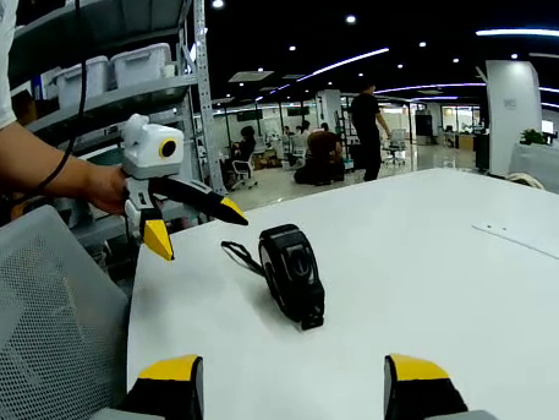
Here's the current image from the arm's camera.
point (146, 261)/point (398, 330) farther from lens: point (146, 261)
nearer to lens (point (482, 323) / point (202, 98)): point (482, 323)
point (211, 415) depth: 14.7cm
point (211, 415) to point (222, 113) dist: 589.6cm
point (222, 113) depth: 542.0cm
